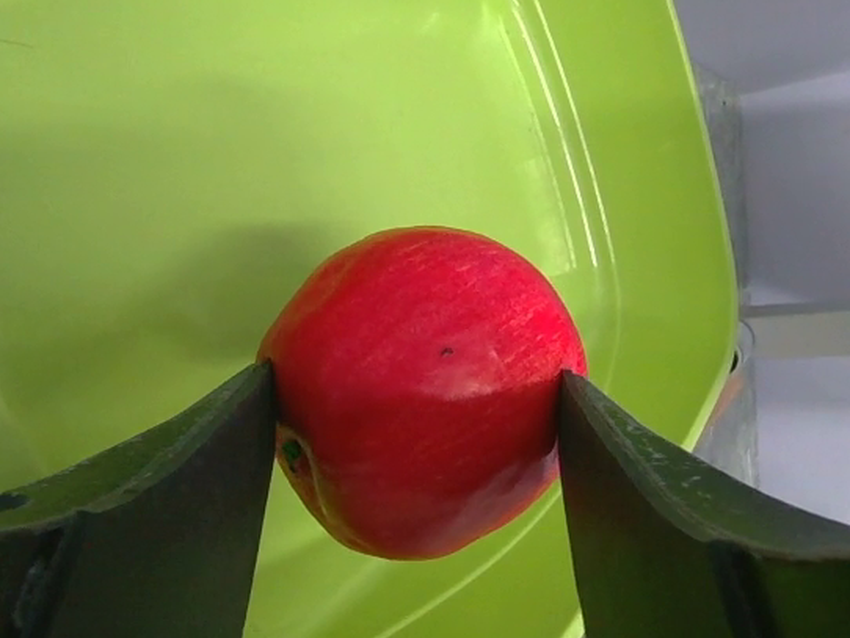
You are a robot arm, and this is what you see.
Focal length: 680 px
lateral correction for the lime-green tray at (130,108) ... left
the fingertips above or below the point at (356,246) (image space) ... below
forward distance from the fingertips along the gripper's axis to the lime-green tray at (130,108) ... 96 millimeters
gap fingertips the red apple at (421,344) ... 20 millimeters
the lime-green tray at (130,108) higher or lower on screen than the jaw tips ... higher
